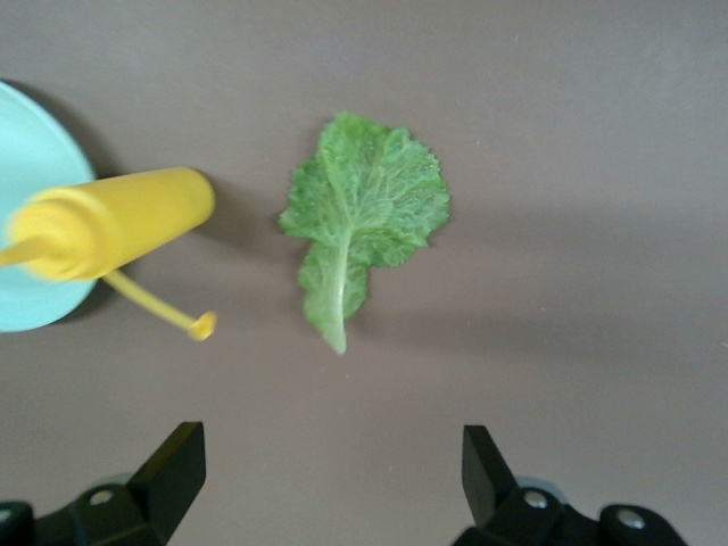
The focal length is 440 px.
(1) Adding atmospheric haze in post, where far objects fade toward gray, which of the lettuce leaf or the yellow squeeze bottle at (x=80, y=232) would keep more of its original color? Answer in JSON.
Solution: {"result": "the yellow squeeze bottle"}
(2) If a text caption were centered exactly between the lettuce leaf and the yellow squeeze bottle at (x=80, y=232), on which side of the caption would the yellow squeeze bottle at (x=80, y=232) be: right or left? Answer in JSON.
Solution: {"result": "left"}
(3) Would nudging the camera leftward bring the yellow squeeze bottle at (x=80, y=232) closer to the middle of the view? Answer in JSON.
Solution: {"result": "yes"}
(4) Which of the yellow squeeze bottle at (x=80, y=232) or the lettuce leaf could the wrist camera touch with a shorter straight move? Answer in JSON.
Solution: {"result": "the yellow squeeze bottle"}
